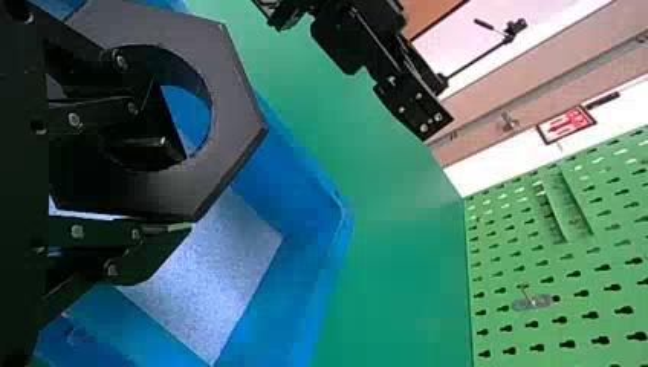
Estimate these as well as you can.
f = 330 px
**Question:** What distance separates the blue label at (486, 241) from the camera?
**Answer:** I can't tell, because I don't see any blue label.

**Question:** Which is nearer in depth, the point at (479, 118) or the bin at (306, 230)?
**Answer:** Looks like the bin at (306, 230).

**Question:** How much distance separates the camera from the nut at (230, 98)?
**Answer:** I'd estimate 14 cm.

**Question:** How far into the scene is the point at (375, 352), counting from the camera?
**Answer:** About 45 cm.

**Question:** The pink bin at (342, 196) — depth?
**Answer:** I don't see the pink bin anywhere in the frame.

